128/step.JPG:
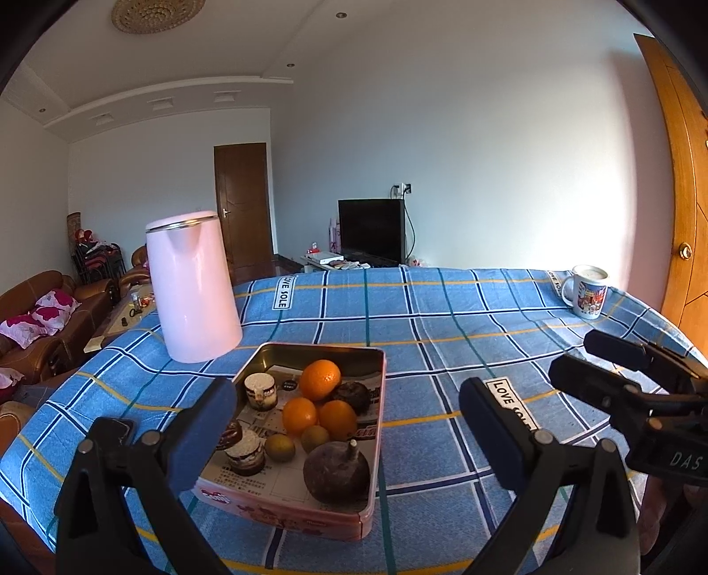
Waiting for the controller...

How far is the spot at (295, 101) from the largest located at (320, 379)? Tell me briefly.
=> Roughly 375.5 cm in a straight line.
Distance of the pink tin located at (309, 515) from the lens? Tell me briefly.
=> It's about 12.5 cm away.
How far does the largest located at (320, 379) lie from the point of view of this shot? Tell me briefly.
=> Looks like 26.4 cm.
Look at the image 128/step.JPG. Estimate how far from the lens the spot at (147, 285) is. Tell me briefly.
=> Around 233.5 cm.
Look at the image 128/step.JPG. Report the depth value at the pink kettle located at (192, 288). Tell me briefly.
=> It's 33.2 cm away.
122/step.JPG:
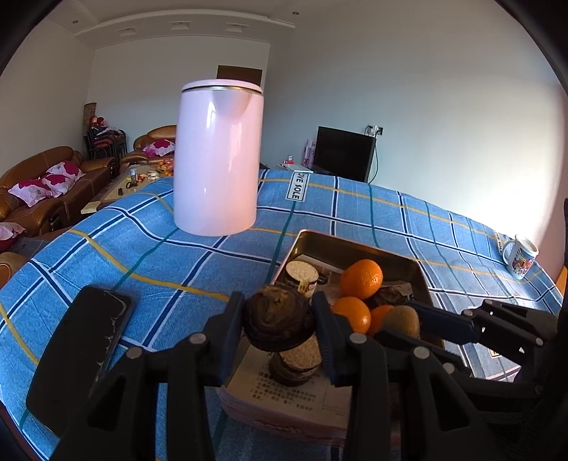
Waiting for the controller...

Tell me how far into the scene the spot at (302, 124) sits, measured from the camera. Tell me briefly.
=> The spot at (302, 124) sits about 252.6 cm away.
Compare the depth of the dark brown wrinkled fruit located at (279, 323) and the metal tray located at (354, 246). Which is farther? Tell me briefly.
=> The metal tray is farther.
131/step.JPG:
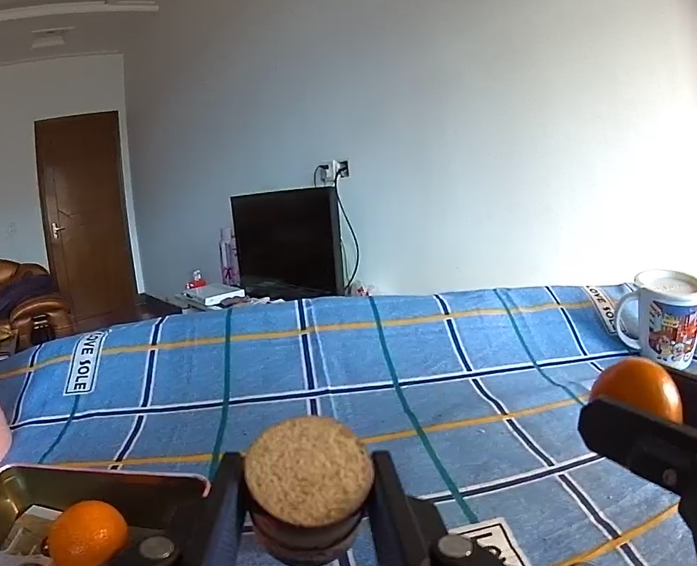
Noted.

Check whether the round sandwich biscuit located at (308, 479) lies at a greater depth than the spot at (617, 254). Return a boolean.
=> False
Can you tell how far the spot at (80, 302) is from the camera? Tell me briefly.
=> Approximately 369.8 cm.
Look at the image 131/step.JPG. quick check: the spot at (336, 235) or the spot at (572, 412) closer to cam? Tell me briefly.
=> The spot at (572, 412), I think.
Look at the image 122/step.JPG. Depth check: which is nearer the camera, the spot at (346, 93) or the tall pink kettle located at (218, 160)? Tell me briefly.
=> the tall pink kettle located at (218, 160)
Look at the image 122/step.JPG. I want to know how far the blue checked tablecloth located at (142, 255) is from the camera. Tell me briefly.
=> Close to 23.0 cm.
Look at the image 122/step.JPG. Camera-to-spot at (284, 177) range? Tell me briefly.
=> Close to 43.8 cm.
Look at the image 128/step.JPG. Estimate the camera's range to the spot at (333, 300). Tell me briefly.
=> 49.7 cm or so.
